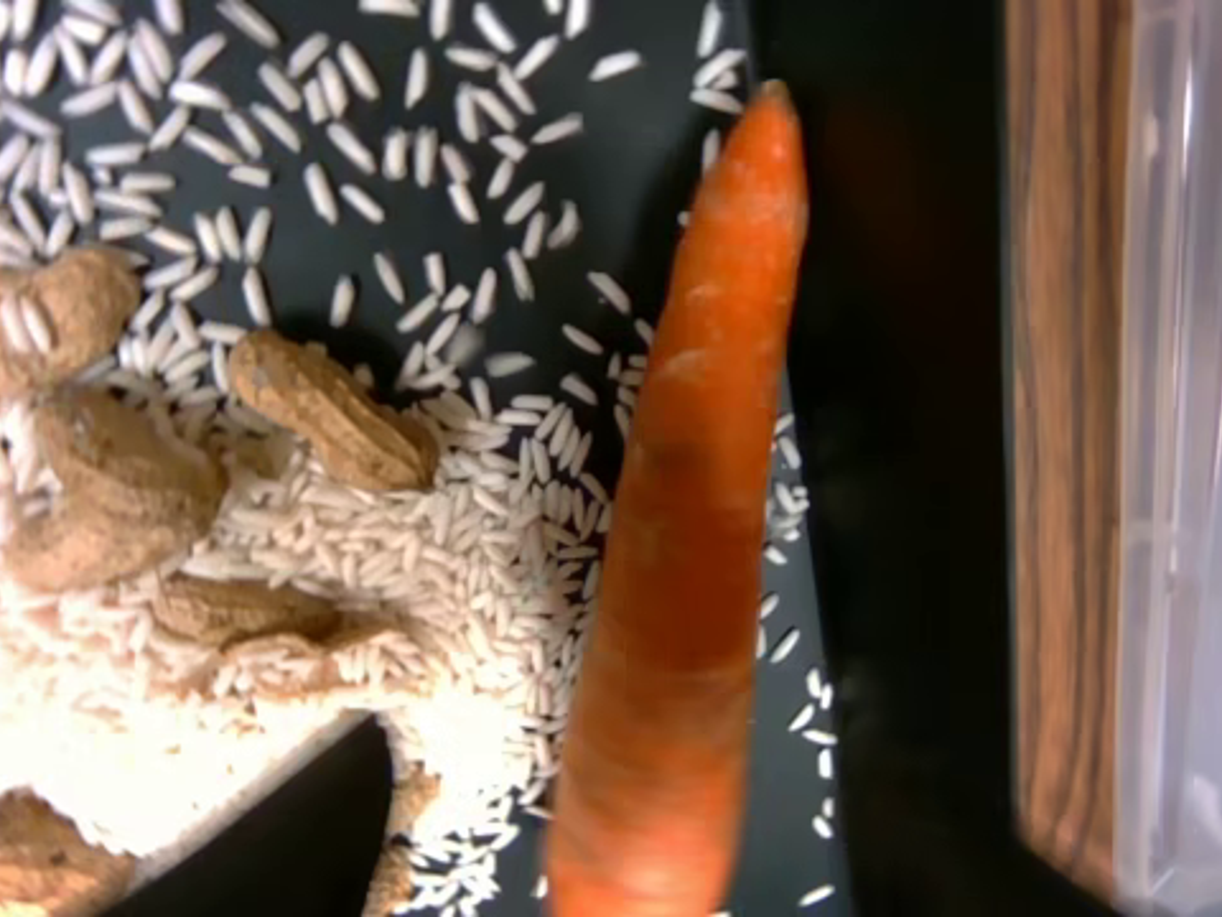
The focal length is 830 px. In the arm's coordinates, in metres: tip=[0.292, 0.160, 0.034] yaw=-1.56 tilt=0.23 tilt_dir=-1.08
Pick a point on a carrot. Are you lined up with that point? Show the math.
Carrot: pixel (655, 760)
Where the gripper would land: (588, 648)
Error right in the image: about 0.008 m
Error up in the image: about -0.014 m
Image right, in the arm's axes = (cos(yaw), sin(yaw)) = (cos(-1.56), sin(-1.56)) = (0.011, -1.000)
Image up, in the arm's axes = (-sin(yaw), cos(yaw)) = (1.000, 0.011)
Move = error right * image right + error up * image up = 0.008 * (0.011, -1.000) + (-0.014) * (1.000, 0.011) = (-0.014, -0.008) m
Target = tip + move = (0.292, 0.160) + (-0.014, -0.008) = (0.278, 0.152) m
Length of the move = sqrt((-0.014)^2 + (-0.008)^2) = 0.016 m
Lined up (within 0.02 m)? 0.016 < 0.02, so yes
